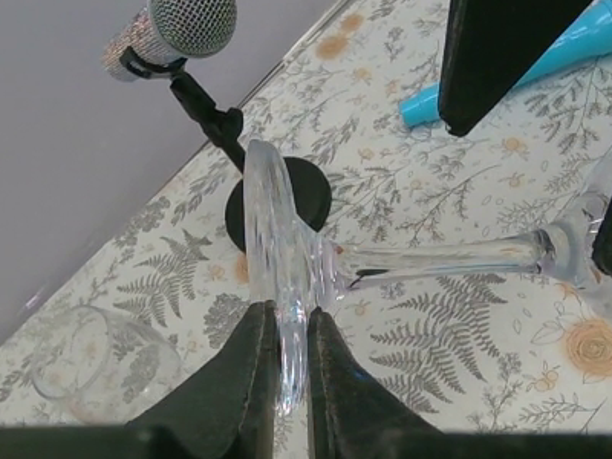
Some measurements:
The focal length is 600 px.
- distance between the surface at [594, 315] and the surface at [600, 77]: 23.7 cm
- distance the surface at [349, 127] to the surface at [349, 20]: 17.0 cm
- shallower of the surface at [349, 20] and the surface at [600, 77]: the surface at [600, 77]
- the surface at [130, 338] distance from lens: 60.6 cm
- closer one (the surface at [219, 415], the surface at [146, 170]): the surface at [219, 415]
- camera-nearest of the surface at [349, 127] and the surface at [594, 315]: the surface at [594, 315]
